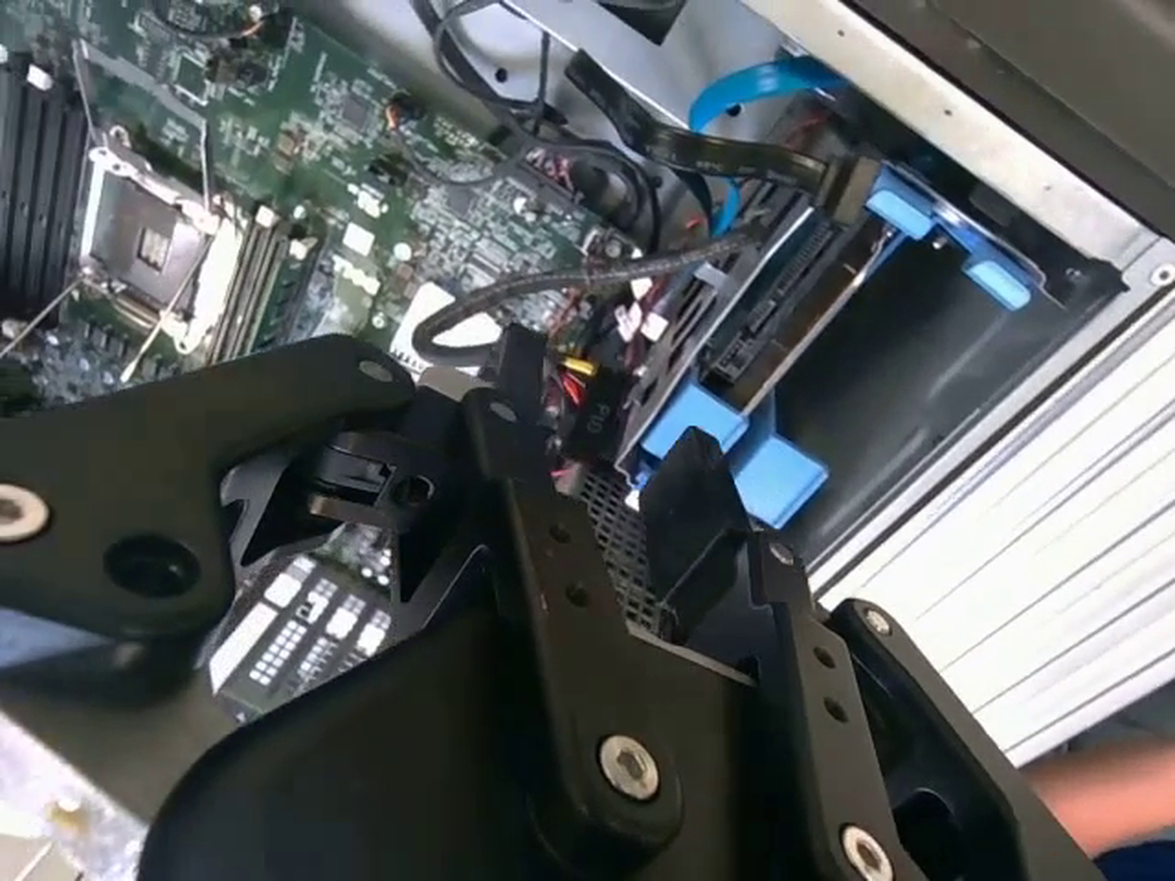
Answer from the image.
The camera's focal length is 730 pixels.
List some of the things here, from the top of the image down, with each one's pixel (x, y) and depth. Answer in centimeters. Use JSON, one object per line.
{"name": "blue flat cable", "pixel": [784, 78], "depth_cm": 16.0}
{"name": "green motherboard", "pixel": [287, 120], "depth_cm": 33.4}

